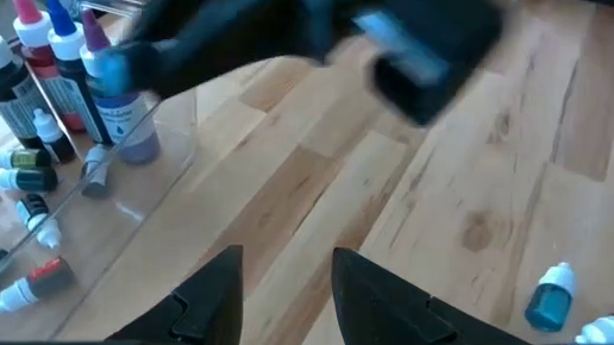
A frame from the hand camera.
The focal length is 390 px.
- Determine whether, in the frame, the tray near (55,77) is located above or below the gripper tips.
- In the frame, the tray near (55,77) is above the gripper tips.
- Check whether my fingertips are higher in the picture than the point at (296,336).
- Yes.
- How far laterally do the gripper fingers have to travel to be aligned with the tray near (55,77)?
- Laterally, the tray near (55,77) lies away from the gripper tips by 16.7 cm left.
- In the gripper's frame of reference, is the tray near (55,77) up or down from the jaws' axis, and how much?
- In the gripper frame, the vertical correction needed to align with the tray near (55,77) is 4.3 cm up.
